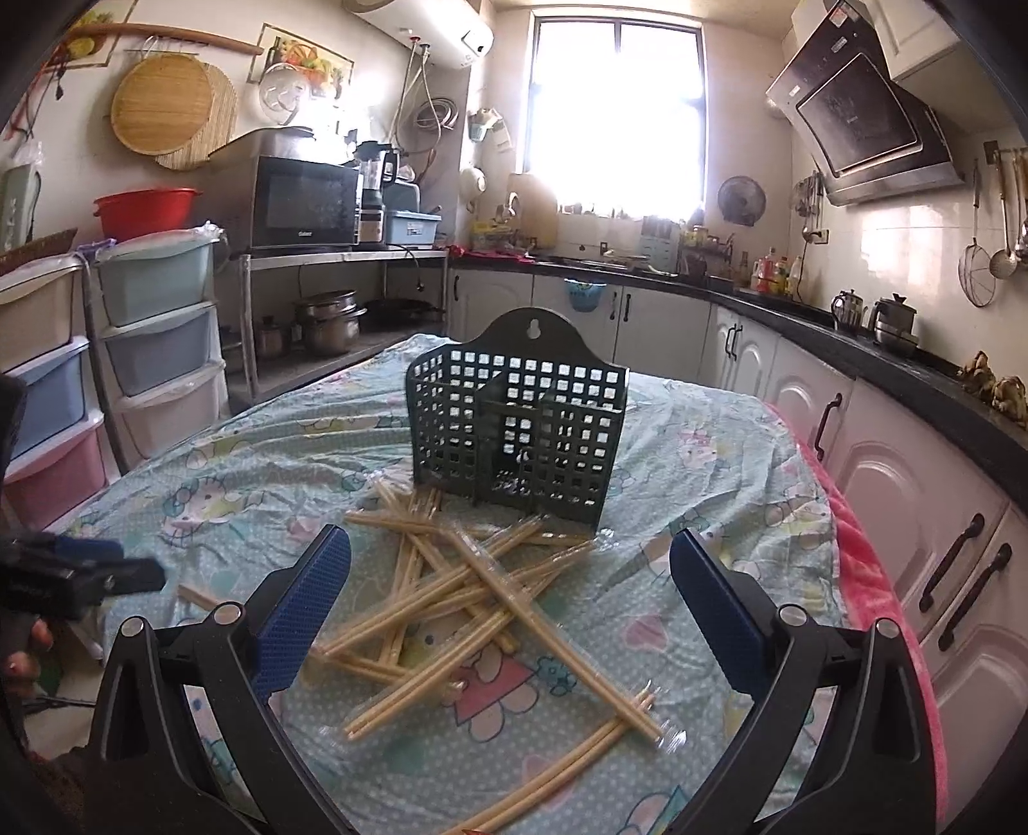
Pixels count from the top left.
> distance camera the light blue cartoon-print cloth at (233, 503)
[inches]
It's about 11.5 inches away.
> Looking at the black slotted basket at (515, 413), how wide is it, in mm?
Around 172 millimetres across.
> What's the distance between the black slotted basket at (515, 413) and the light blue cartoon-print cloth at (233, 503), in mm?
About 271 millimetres apart.
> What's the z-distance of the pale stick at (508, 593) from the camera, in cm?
Depth: 22.5 centimetres.
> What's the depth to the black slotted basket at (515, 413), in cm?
It's 29.6 centimetres away.
